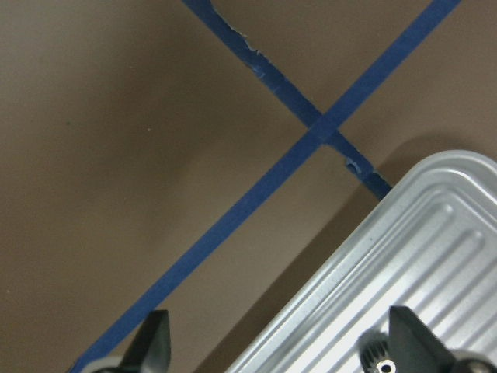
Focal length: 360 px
<question>Shift the hand to face the gear at (379, 356): how much over and up or down (mm)?</question>
<answer>52 millimetres to the right, 27 millimetres down.</answer>
<question>The gear at (379, 356): how far in front of the fingers, along the direction the hand points (mm)?</question>
<answer>15 millimetres.</answer>
